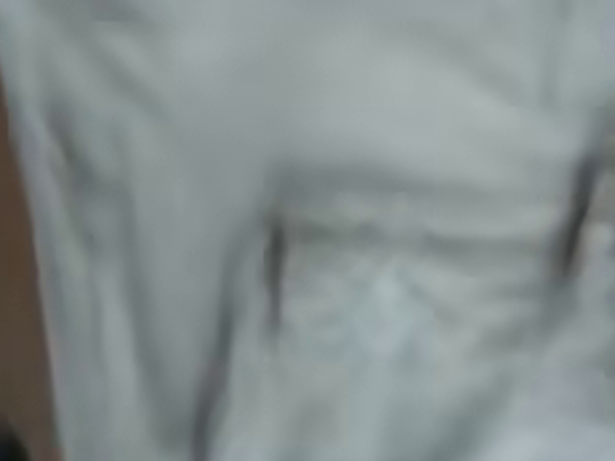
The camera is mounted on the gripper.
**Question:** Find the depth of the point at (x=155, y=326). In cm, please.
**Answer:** 27.7 cm.

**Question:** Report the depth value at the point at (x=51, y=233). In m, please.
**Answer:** 0.270 m, roughly.

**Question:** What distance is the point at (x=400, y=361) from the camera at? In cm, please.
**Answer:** Its depth is about 28.2 cm.

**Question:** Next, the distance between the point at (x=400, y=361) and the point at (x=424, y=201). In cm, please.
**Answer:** ~5.3 cm

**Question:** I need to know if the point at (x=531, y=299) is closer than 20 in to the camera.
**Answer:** yes

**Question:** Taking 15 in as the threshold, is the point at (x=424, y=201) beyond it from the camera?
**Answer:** no

